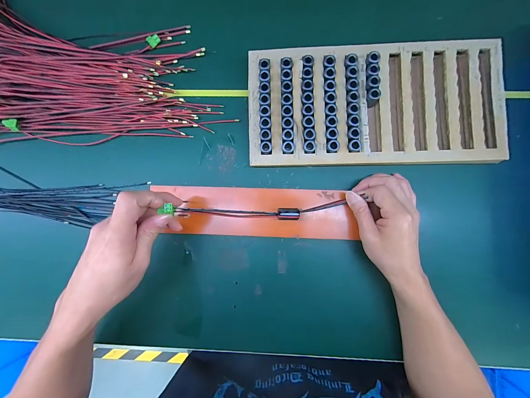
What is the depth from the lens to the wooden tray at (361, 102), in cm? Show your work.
Opposite edges: (249, 107), (505, 100)
True span parallel to the image plane ≈ 38.0 cm
Span in the image = √((505 - 249)² + (107 - 100)²) = 256 px
Focal length ≈ 250 px
Distance from the camera = focal length × true span / span in the image = 250 × 38.0 / 256 = 37.1 cm
